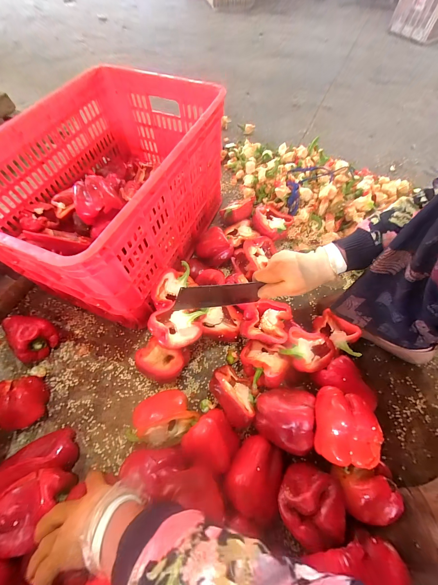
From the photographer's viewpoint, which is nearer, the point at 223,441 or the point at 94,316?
the point at 223,441

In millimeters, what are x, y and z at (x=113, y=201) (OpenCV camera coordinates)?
(-230, -200, 487)

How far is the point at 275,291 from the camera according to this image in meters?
0.370

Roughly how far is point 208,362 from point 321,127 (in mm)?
1187

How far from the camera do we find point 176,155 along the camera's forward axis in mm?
390

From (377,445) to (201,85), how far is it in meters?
0.772

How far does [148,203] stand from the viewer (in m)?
0.367

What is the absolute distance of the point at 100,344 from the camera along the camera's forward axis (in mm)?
530

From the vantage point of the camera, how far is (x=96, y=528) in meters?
0.254

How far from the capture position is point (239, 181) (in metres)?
0.786

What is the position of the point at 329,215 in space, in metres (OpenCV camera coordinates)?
(0.315, -0.217, 0.631)

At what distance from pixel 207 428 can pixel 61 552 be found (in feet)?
0.733

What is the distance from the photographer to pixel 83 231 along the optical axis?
516 mm

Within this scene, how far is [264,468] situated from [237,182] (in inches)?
31.30

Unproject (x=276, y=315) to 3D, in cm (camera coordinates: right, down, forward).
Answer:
(12.2, 4.9, 47.1)

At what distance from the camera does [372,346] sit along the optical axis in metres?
0.517

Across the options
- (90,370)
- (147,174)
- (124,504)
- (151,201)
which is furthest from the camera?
(147,174)

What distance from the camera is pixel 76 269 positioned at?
11.75 inches

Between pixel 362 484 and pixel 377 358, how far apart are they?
0.852ft

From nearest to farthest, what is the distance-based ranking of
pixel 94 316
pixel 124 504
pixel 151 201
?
pixel 124 504 < pixel 151 201 < pixel 94 316

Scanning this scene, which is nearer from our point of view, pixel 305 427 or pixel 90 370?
pixel 305 427

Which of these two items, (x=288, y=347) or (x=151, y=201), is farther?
(x=288, y=347)

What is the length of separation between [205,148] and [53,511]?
0.687 m
